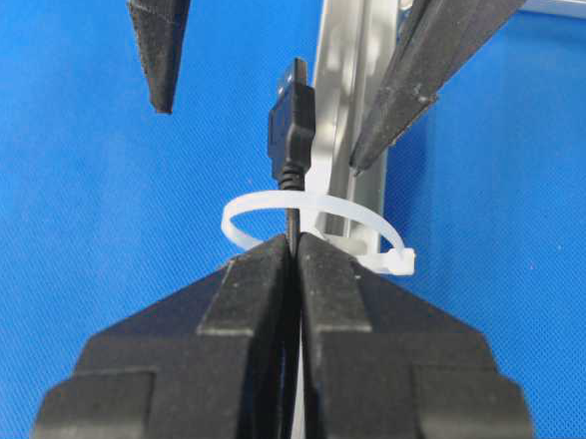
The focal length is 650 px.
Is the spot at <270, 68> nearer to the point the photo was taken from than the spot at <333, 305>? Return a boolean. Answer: false
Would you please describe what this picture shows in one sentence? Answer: Black gripper-like parts reach in from the top and bottom of the view, with a thin white loop around a dark strip in the middle and a pale grooved bar behind, all over a blue surface.
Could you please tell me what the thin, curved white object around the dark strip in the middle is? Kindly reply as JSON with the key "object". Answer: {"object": "a white loop that looks like plastic"}
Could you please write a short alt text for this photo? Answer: Black gripper parts and a curved white loop in front of a pale bar on a blue background.
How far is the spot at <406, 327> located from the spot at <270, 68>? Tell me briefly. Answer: Approximately 203 mm.
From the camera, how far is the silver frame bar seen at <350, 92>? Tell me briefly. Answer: About 238 mm from the camera.
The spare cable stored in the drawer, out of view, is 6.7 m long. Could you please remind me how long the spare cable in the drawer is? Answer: 6.7 m
